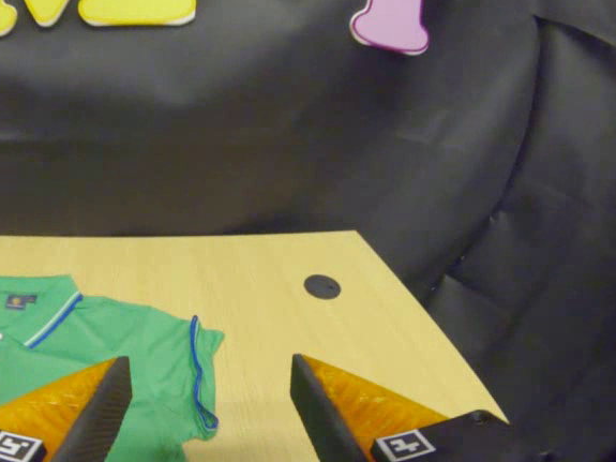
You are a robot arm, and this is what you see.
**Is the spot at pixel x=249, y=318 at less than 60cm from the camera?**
yes

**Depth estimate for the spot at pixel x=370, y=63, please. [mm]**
455

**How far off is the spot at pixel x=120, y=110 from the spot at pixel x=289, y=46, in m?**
0.24

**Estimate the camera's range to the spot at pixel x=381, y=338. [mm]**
421

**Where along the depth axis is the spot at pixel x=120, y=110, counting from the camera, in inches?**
14

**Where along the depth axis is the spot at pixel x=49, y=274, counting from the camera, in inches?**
14

